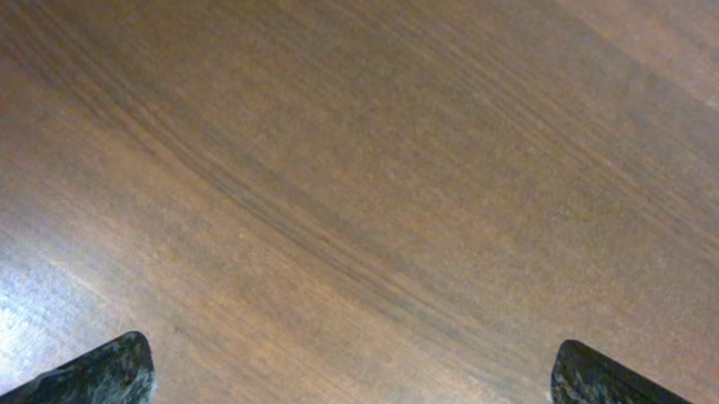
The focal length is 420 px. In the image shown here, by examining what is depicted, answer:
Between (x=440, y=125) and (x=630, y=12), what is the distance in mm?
182

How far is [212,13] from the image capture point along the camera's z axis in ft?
1.04

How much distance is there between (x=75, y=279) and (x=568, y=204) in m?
0.36

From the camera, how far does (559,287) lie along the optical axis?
0.31 meters

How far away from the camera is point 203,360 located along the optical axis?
29.2 centimetres

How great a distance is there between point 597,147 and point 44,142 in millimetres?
411

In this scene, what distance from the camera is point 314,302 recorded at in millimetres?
300

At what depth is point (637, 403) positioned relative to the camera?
6.9 cm

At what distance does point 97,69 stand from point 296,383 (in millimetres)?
271

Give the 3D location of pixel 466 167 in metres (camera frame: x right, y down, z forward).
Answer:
(0.080, -0.026, 0.316)

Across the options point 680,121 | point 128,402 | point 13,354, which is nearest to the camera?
point 128,402

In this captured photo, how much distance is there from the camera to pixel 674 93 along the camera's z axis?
32.9 centimetres

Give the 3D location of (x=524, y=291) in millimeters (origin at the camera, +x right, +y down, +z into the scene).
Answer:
(123, 66, 309)

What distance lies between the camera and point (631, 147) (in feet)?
1.06

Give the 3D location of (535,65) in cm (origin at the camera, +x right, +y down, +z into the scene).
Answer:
(13.6, -10.6, 32.6)

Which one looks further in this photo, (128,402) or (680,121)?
(680,121)

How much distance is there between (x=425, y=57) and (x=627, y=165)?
178mm

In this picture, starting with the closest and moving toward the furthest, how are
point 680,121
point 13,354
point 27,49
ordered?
point 13,354, point 27,49, point 680,121

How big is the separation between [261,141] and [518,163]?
193 mm

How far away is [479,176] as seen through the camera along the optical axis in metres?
0.32

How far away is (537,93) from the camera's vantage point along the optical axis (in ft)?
1.06

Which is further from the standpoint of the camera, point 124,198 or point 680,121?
point 680,121

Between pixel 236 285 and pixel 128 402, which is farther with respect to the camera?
pixel 236 285
